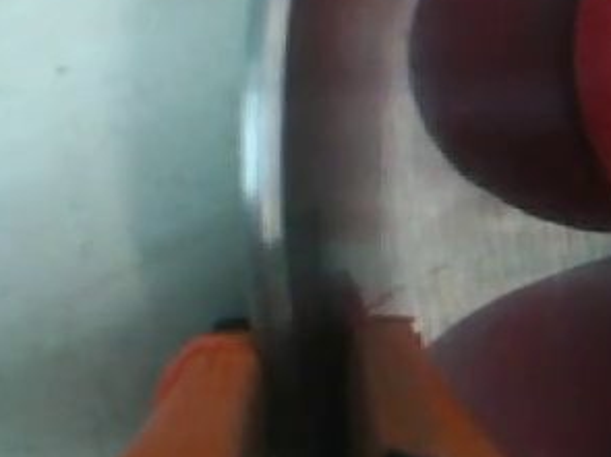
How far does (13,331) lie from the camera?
0.12 metres

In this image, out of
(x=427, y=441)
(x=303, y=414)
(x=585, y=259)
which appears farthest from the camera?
(x=585, y=259)

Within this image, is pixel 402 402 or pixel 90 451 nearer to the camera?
pixel 402 402

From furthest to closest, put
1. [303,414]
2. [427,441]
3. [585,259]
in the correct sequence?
[585,259] → [303,414] → [427,441]

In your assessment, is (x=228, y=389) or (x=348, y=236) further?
(x=348, y=236)

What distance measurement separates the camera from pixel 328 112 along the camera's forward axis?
0.12 meters

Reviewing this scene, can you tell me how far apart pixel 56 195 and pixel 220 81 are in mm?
24

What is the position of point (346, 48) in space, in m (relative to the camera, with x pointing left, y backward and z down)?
(-0.005, -0.121, -0.022)

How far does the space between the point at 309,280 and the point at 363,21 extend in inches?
1.25

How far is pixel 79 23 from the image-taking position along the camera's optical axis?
0.12 m

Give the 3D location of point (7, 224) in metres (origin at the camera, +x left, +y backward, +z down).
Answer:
(0.034, -0.117, -0.001)

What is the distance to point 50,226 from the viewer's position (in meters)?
0.12

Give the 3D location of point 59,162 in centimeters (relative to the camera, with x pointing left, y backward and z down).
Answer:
(2.9, -11.8, -0.8)

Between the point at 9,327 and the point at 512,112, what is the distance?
6.8 cm

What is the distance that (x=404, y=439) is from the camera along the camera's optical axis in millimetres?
91

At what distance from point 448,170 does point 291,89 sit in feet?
0.09

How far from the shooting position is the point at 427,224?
5.17 inches

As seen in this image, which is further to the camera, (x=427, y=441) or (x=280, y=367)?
(x=280, y=367)

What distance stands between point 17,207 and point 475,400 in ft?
0.21

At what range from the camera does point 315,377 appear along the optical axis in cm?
12.2

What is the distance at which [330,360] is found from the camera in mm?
124

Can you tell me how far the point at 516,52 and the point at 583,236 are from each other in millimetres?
28

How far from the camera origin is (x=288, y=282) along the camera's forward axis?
0.398ft
